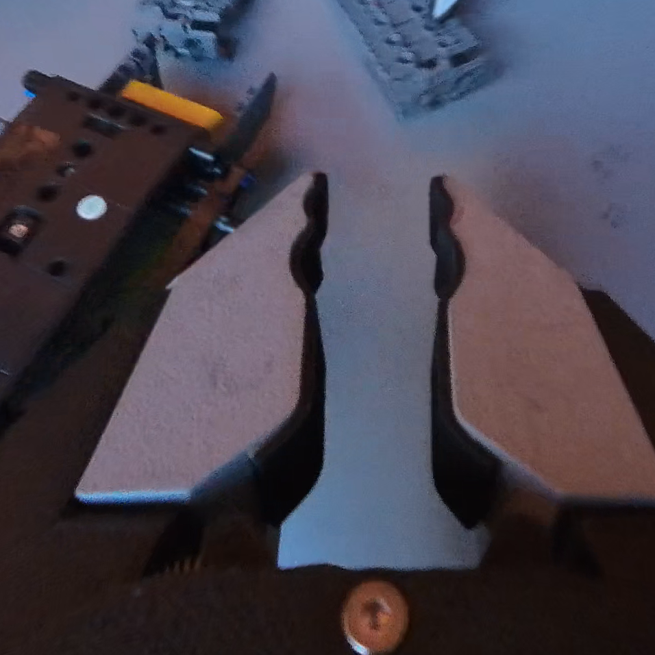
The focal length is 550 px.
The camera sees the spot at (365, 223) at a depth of 19.8 cm.
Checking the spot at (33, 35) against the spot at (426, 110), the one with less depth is the spot at (426, 110).
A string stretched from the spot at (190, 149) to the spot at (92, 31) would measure 12.4 cm.
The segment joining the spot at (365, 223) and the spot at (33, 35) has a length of 18.0 cm.
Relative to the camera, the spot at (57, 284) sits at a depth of 15.5 cm.
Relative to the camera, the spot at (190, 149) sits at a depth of 16.6 cm.
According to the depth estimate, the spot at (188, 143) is 16.4 cm from the camera.
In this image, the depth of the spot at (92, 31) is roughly 23.8 cm.
